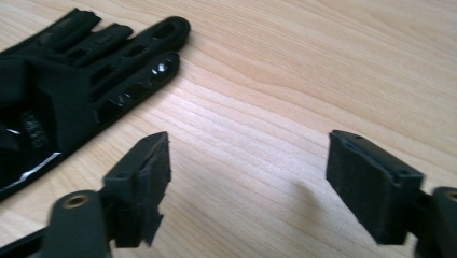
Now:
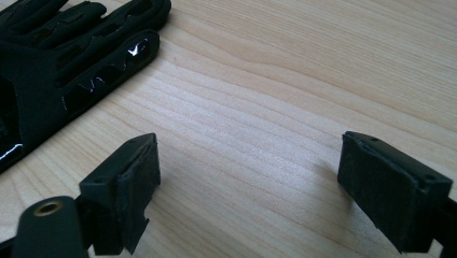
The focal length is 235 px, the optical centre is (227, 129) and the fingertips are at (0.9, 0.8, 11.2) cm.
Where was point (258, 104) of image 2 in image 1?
[268, 122]
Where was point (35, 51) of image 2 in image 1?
[71, 68]
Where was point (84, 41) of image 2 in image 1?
[114, 60]
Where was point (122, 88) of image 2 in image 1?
[145, 103]
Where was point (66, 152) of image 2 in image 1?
[97, 160]
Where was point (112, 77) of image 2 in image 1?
[138, 94]
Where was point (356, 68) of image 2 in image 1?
[358, 91]
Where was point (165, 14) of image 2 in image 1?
[185, 36]
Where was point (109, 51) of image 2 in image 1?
[136, 69]
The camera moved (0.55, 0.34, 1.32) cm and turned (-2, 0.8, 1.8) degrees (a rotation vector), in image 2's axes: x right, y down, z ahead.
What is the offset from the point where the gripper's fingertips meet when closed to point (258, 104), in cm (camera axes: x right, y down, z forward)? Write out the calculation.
Match in image 1: (268, 122)
Lens distortion: small
Corrected for the turn = (268, 122) rotated by (2, -0.8, -1.8) degrees = (264, 113)
Shift in y = 113 - 104 = 9 px, too small to triangulate
Depth by eye: about 12.3 cm
Right of the camera = (x - centre x) * depth / focal length = (258 - 227) * 12.3 / 235 = 1.6 cm
Down from the camera = (y - centre y) * depth / focal length = (104 - 129) * 12.3 / 235 = -1.3 cm
Offset = (right, down, depth) - fingertips = (1.6, -1.3, 12.3) - (0.9, 0.8, 11.2) = (0.7, -2.1, 1.1) cm
Would the fingertips close on that exact spot? no
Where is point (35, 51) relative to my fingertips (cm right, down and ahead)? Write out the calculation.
Match in image 1: (71, 68)
Lens distortion: small
Corrected for the turn = (71, 68) rotated by (2, -0.8, -1.8) degrees = (63, 64)
Shift in x = 63 - 35 = 28 px
Pixels from centre = 63 - 227 = -164 px
Depth = (focal length * move right - pixels from centre * move ahead) / shift = (235 * 0.55 - (-164) * 1.32) / 28 = (129.25 - (-216.48)) / 28 = 345.73 / 28 = 12.3 cm
Right of the camera: about -10.2 cm
Down from the camera: about -4.2 cm
Offset = (right, down, depth) - fingertips = (-10.2, -4.2, 12.3) - (0.9, 0.8, 11.2) = (-11.1, -5.0, 1.1) cm
Would the fingertips close on that exact spot? no
